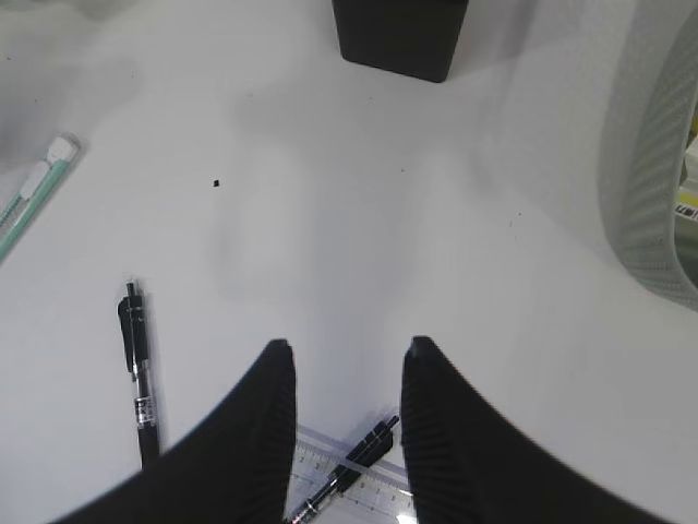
Input: Is the ruler at x=360, y=480 still farther away than 0.068 m along the line the tool tip is pointing? Write 1 for yes and 0 for no.
Output: 1
Input: Which way is the ruler at x=360, y=480 from the fingertips, left or right, and how far in m? Number only. Positive means left.
Output: -0.011
Input: Looking at the wrist camera feed, what's the up/down separation between the ruler at x=360, y=480 and the gripper's pointing line in m? Number only. Count down as positive.
Output: +0.205
